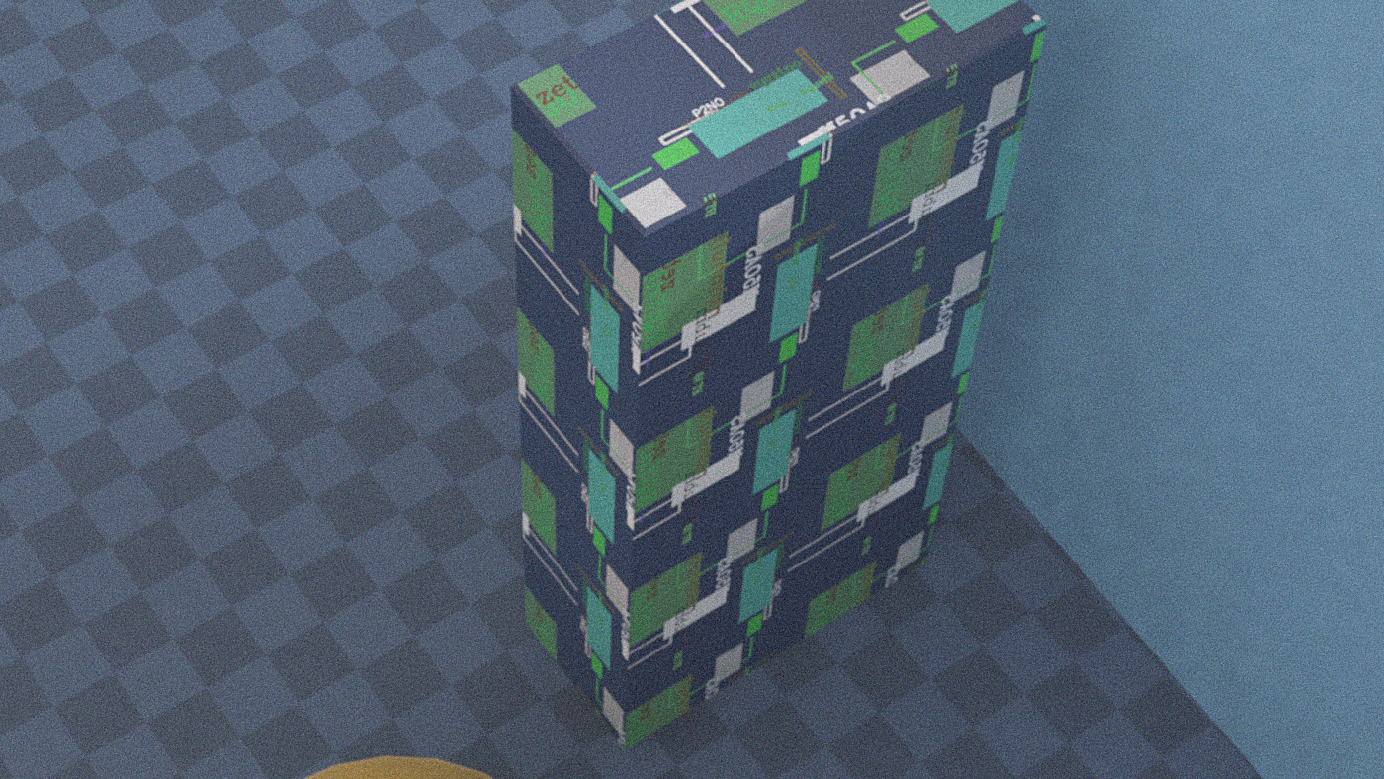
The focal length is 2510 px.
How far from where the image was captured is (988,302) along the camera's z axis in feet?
1.837

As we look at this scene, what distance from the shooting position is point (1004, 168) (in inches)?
18.18

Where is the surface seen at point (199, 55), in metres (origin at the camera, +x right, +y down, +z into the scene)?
(-0.130, -0.088, 0.661)

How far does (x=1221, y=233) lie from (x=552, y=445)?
0.134 m

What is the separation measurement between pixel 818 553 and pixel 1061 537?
0.243ft

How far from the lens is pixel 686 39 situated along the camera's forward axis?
42.6 centimetres

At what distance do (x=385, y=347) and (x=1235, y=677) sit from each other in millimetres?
216

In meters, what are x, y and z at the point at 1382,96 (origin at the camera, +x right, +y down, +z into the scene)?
(0.113, -0.048, 0.412)

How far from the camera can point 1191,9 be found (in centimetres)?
44.6

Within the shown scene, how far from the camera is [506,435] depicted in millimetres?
595

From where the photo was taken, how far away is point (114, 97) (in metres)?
0.651

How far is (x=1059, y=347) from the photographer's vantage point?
1.777 feet

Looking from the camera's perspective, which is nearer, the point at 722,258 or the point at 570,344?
the point at 722,258

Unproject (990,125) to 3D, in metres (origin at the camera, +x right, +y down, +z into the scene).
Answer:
(0.053, -0.047, 0.446)

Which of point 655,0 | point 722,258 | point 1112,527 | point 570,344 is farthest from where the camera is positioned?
point 655,0

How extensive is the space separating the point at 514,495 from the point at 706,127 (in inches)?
7.45

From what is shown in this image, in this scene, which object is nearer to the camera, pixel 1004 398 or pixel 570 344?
pixel 570 344

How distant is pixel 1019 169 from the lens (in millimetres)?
522

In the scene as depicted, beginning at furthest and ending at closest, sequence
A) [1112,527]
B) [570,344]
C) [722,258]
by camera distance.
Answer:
1. [1112,527]
2. [570,344]
3. [722,258]

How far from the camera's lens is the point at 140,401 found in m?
0.596

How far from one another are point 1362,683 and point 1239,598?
35 millimetres

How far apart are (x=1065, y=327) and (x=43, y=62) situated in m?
0.287

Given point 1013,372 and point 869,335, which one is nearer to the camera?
point 869,335
